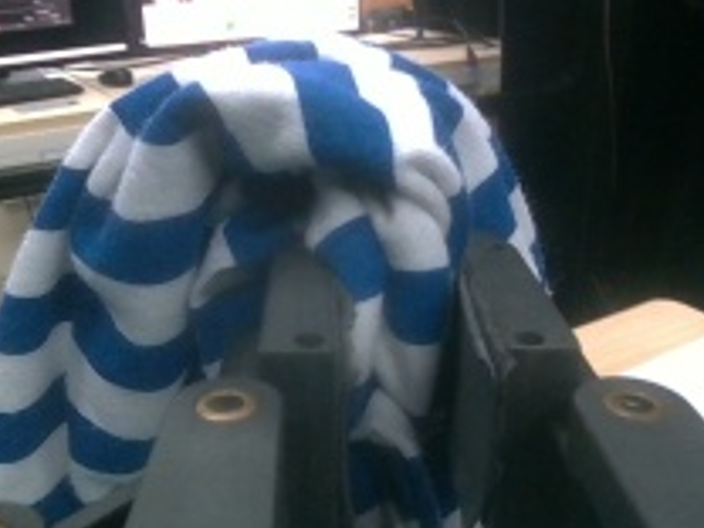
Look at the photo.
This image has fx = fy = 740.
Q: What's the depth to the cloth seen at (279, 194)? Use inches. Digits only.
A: 3.8
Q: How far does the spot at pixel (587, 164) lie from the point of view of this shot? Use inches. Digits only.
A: 60.8
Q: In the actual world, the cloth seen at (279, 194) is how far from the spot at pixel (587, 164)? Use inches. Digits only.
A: 60.8
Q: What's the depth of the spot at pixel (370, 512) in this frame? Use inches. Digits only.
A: 3.8
